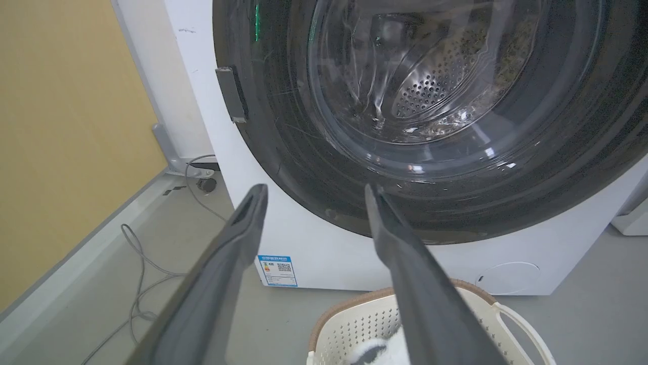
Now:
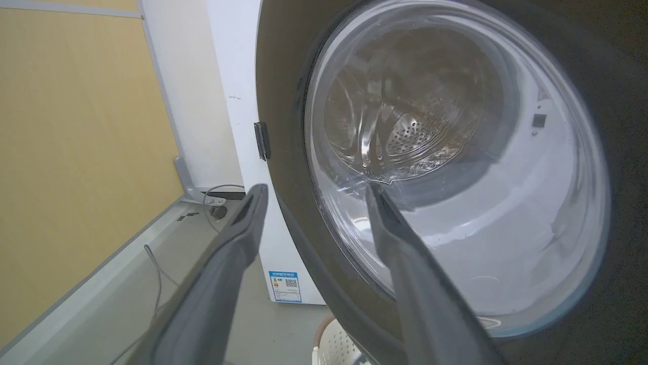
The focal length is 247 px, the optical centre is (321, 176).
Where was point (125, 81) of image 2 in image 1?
[81, 34]
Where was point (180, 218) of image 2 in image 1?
[166, 192]
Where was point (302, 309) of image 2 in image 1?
[299, 293]
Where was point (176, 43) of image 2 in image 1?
out of view
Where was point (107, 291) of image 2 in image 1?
[87, 275]
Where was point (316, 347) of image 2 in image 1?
[311, 351]
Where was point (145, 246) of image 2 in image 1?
[122, 226]
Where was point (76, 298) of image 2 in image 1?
[52, 285]
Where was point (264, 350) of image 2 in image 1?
[256, 340]
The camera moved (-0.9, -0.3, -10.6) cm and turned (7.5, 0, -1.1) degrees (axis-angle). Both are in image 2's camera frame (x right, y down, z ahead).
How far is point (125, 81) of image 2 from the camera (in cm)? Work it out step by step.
Match in image 1: (81, 34)
Lens distortion: too large to triangulate
Estimated depth ≈ 78.4 cm
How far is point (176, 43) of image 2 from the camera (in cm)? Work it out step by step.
Match in image 1: out of view, so can't triangulate
Estimated depth ≈ 86.4 cm
